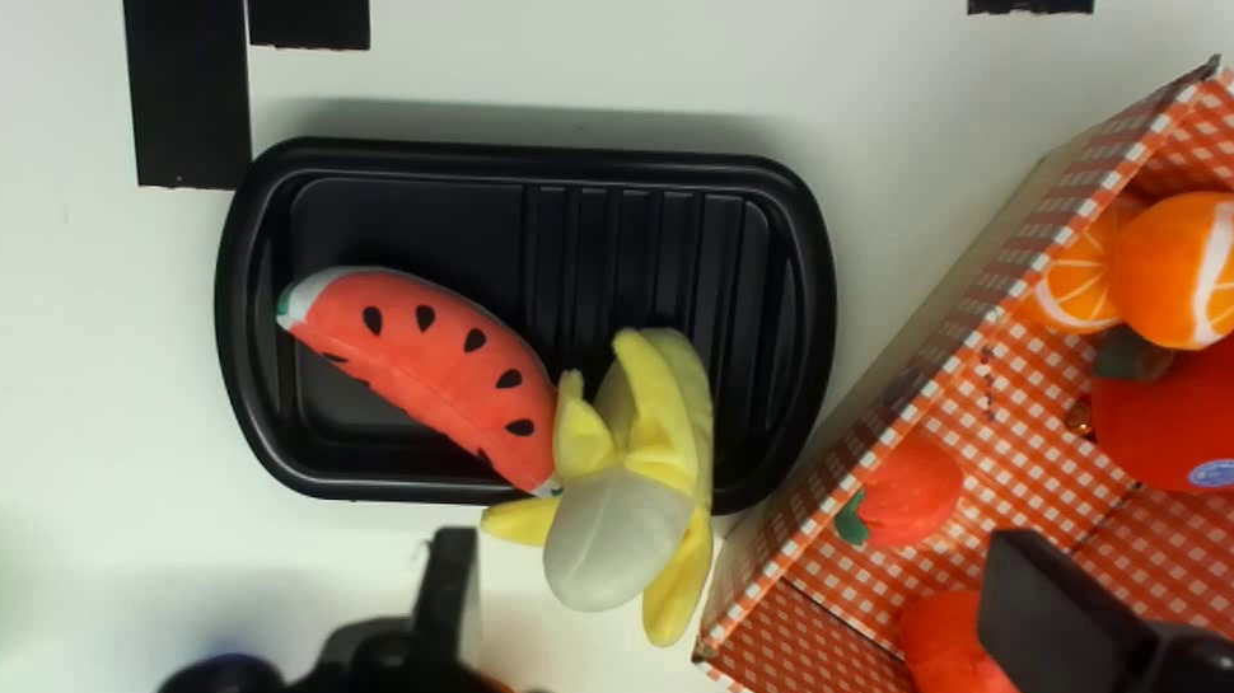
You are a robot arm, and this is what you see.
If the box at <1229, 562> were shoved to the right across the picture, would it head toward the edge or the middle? the edge
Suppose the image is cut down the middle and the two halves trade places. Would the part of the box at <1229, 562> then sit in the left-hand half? yes
